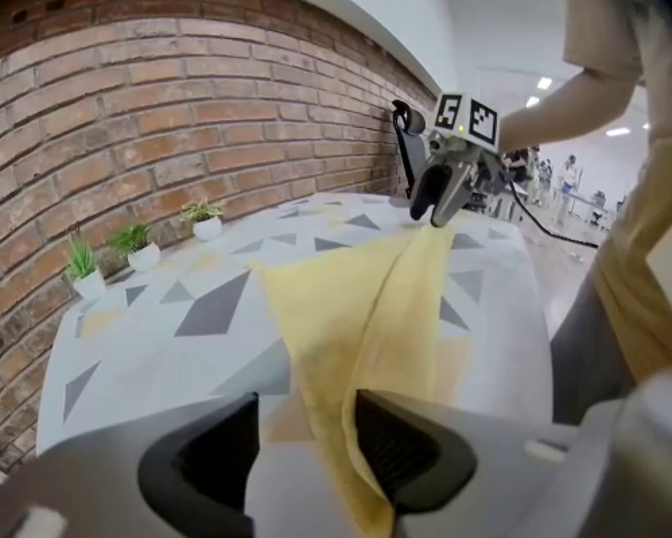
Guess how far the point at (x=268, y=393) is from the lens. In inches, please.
4.4 in.

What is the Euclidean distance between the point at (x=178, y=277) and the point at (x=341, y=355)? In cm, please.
27.6 cm.

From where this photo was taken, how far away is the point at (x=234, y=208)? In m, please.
0.475 m.

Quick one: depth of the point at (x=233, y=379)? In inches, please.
4.7 in.

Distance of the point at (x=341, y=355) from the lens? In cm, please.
14.0 cm.

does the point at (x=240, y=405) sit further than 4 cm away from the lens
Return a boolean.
True

